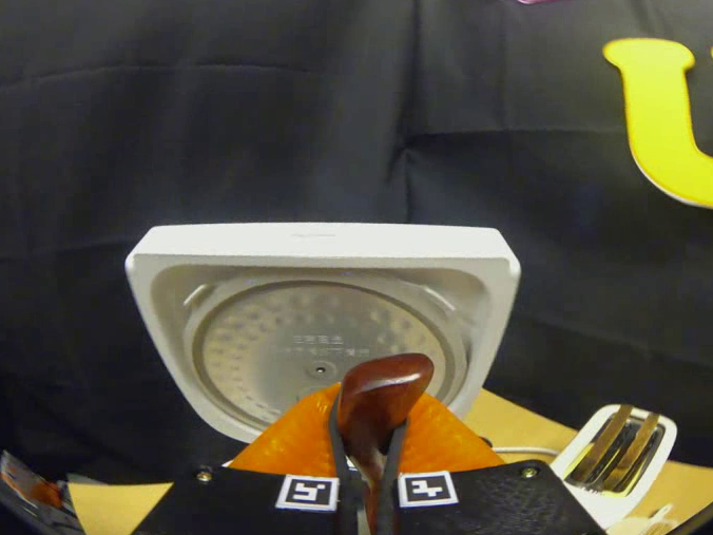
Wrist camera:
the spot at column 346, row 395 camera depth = 99 mm
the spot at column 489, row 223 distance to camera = 625 mm
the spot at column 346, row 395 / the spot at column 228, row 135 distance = 777 mm
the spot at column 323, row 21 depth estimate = 679 mm
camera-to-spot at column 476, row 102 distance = 589 mm
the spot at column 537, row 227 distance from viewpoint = 567 mm
